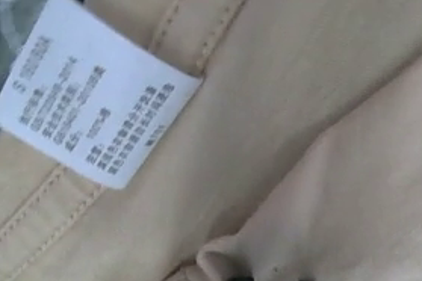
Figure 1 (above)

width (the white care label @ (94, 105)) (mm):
32
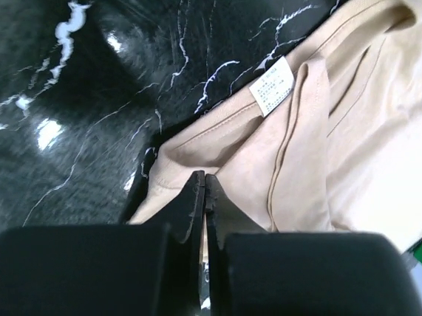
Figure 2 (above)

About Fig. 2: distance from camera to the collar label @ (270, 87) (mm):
184
